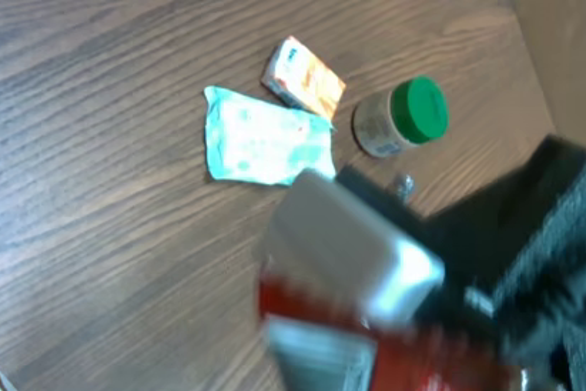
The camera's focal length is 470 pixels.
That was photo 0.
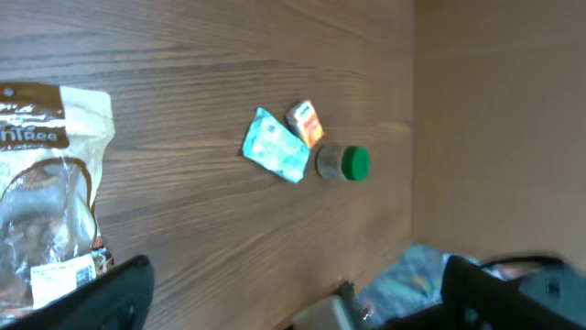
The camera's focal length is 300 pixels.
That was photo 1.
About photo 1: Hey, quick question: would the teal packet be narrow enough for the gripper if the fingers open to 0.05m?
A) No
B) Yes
A) No

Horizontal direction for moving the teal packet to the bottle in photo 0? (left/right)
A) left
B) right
B) right

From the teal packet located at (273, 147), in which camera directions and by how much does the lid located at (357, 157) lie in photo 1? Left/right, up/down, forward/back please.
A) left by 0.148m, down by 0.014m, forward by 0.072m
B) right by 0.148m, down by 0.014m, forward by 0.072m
B) right by 0.148m, down by 0.014m, forward by 0.072m

